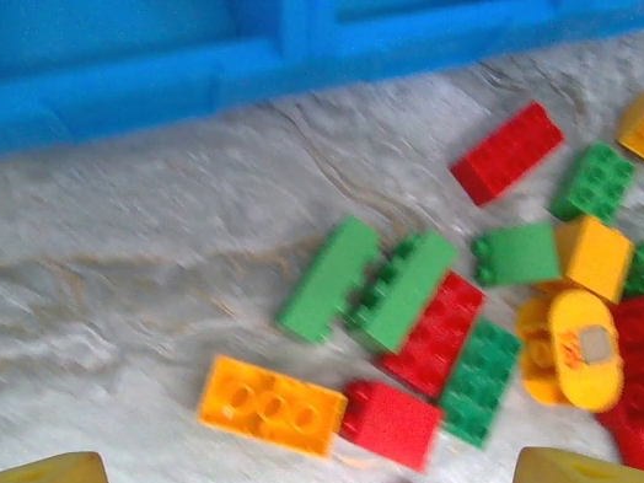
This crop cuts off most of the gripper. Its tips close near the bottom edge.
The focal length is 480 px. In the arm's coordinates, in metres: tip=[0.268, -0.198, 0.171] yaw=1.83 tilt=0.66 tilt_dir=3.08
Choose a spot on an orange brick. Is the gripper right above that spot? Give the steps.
Orange brick: pixel (269, 407)
Going straight down, the gripper lands at: (238, 420)
Offset right in the picture ≈ 0.015 m
Offset up in the picture ≈ 0.005 m
Picture right, in the arm's axes = (cos(yaw), sin(yaw)) = (cos(1.83), sin(1.83)) = (-0.256, 0.967)
Picture up, in the arm's axes = (-sin(yaw), cos(yaw)) = (-0.967, -0.256)
Move = offset right × picture right + offset up × picture up = 0.015 × (-0.256, 0.967) + 0.005 × (-0.967, -0.256) = (-0.009, 0.013) m
New position = tip + move = (0.268, -0.198) + (-0.009, 0.013) = (0.259, -0.185) m
Length of the move = √((-0.009)² + 0.013²) = 0.016 m
Lined up (within 0.02 m)? 0.016 < 0.02, so yes
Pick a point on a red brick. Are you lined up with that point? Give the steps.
Red brick: pixel (391, 423)
Going straight down, the gripper lands at: (238, 420)
Offset right in the picture ≈ 0.071 m
Offset up in the picture ≈ -0.002 m
Picture right, in the arm's axes = (cos(yaw), sin(yaw)) = (cos(1.83), sin(1.83)) = (-0.256, 0.967)
Picture up, in the arm's axes = (-sin(yaw), cos(yaw)) = (-0.967, -0.256)
Move = offset right × picture right + offset up × picture up = 0.071 × (-0.256, 0.967) + (-0.002) × (-0.967, -0.256) = (-0.016, 0.069) m
New position = tip + move = (0.268, -0.198) + (-0.016, 0.069) = (0.252, -0.129) m
Length of the move = √((-0.016)² + 0.069²) = 0.071 m
Lined up (within 0.02 m)? 0.071 ≥ 0.02, so no
